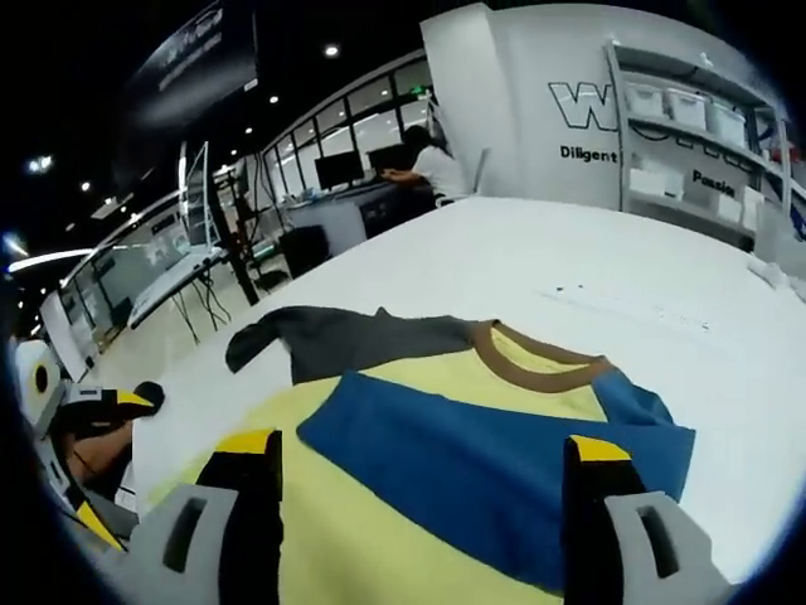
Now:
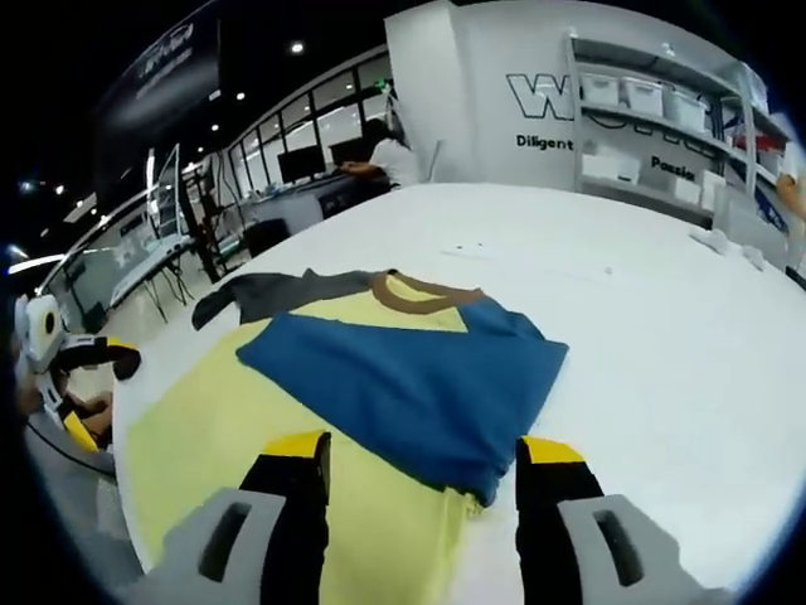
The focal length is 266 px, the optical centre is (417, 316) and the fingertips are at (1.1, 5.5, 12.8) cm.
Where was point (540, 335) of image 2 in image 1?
[670, 419]
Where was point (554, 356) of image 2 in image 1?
[685, 446]
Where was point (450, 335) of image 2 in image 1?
[591, 428]
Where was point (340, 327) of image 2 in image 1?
[446, 406]
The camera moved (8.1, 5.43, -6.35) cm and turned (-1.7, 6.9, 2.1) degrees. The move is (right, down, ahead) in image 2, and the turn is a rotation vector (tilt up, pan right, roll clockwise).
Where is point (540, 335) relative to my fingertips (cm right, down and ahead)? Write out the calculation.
In image 1: (670, 419)
Lens distortion: too large to triangulate
Depth by eye ≈ 21.6 cm
Right of the camera ≈ 10.8 cm
Down from the camera ≈ 1.7 cm
From the fingertips = (right, down, depth) - fingertips = (10.8, 1.7, 21.6) - (1.1, 5.5, 12.8) = (9.7, -3.8, 8.8) cm
Between the fingers? no
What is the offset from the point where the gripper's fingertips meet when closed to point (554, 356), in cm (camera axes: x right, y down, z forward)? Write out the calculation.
In image 1: (685, 446)
Lens distortion: too large to triangulate
Depth by eye ≈ 19.2 cm
Right of the camera ≈ 11.0 cm
Down from the camera ≈ 3.2 cm
From the fingertips = (right, down, depth) - fingertips = (11.0, 3.2, 19.2) - (1.1, 5.5, 12.8) = (9.9, -2.3, 6.4) cm
Between the fingers? no
